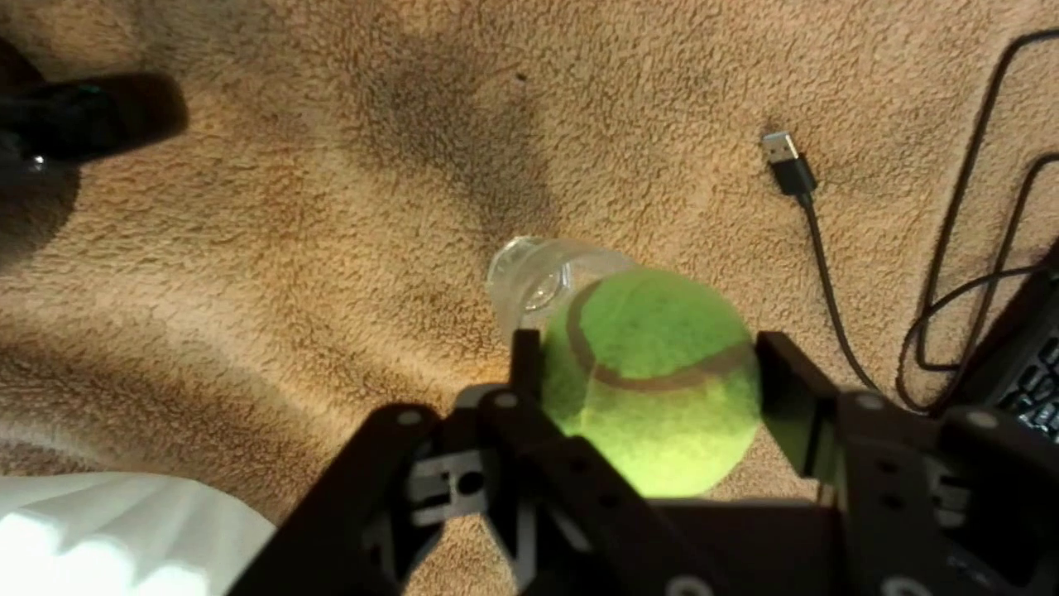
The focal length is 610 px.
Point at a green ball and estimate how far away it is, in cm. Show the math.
Location: (652, 375)
Edges: (568, 303), (747, 448)
Size in pixels = √((747 − 568)² + (448 − 303)²) = 230 px
Real size ≈ 5.6 cm
Distance from the camera = focal length × real size / size in pixels = 610 × 5.6 / 230 = 14.9 cm
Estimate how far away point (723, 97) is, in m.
0.244
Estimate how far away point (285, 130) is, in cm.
19.7
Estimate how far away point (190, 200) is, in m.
0.195
